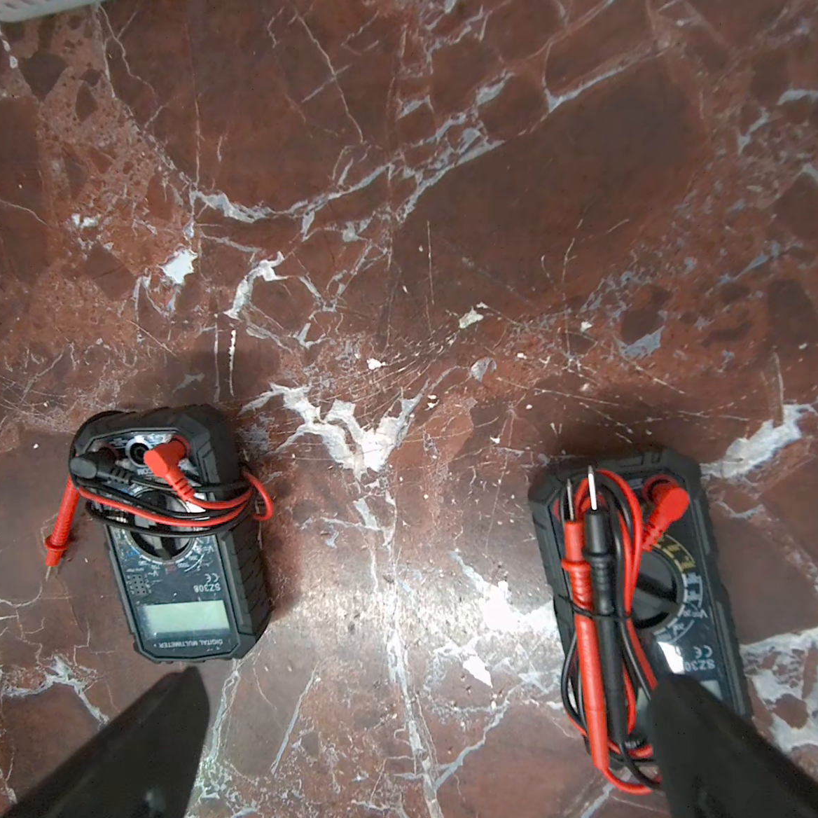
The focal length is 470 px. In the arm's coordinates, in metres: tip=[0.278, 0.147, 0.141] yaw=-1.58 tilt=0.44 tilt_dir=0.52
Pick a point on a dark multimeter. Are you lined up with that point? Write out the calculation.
Dark multimeter: at (189, 582)
Going straight down, the gripper lands at: (493, 512)
Error right in the picture ≈ -0.141 m
Error up in the picture ≈ -0.032 m
Picture right, in the arm's axes = (cos(yaw), sin(yaw)) = (cos(-1.58), sin(-1.58)) = (-0.009, -1.000)
Picture up, in the arm's axes = (-sin(yaw), cos(yaw)) = (1.000, -0.009)
Move = error right * picture right + error up * picture up = -0.141 * (-0.009, -1.000) + (-0.032) * (1.000, -0.009) = (-0.031, 0.141) m
Goal = tip + move = (0.278, 0.147) + (-0.031, 0.141) = (0.247, 0.288) m
Length of the move = sqrt((-0.031)^2 + 0.141^2) = 0.144 m
Lined up (within 0.02 m)? 0.144 >= 0.02, so no
